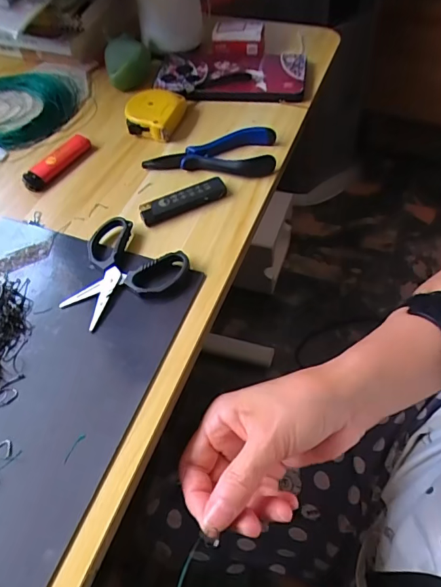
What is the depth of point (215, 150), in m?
0.396
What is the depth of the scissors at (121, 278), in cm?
33.4
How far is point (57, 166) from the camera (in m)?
0.409
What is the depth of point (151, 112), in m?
0.428
